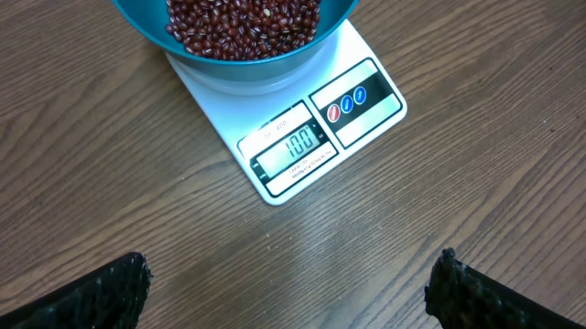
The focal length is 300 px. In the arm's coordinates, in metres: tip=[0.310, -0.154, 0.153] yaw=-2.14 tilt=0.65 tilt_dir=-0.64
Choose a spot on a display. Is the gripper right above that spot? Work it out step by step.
Display: pixel (284, 154)
Where the gripper would land: (281, 240)
Gap right in the image ~ 0.000 m
Gap up in the image ~ 0.070 m
Image right, in the arm's axes = (cos(yaw), sin(yaw)) = (cos(-2.14), sin(-2.14)) = (-0.539, -0.842)
Image up, in the arm's axes = (-sin(yaw), cos(yaw)) = (0.842, -0.539)
Move = gap right * image right + gap up * image up = 0.000 * (-0.539, -0.842) + 0.070 * (0.842, -0.539) = (0.059, -0.038) m
Target = tip + move = (0.310, -0.154) + (0.059, -0.038) = (0.369, -0.192) m
Distance to move = sqrt(0.059**2 + (-0.038)**2) = 0.070 m
Lined up (within 0.02 m)? 0.070 >= 0.02, so no
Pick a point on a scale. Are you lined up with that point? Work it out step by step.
Scale: pixel (296, 120)
Where the gripper would land: (281, 240)
Gap right in the image ~ 0.009 m
Gap up in the image ~ 0.099 m
Image right, in the arm's axes = (cos(yaw), sin(yaw)) = (cos(-2.14), sin(-2.14)) = (-0.539, -0.842)
Image up, in the arm's axes = (-sin(yaw), cos(yaw)) = (0.842, -0.539)
Move = gap right * image right + gap up * image up = 0.009 * (-0.539, -0.842) + 0.099 * (0.842, -0.539) = (0.079, -0.061) m
Target = tip + move = (0.310, -0.154) + (0.079, -0.061) = (0.389, -0.215) m
Distance to move = sqrt(0.079**2 + (-0.061)**2) = 0.100 m
Lined up (within 0.02 m)? 0.100 >= 0.02, so no
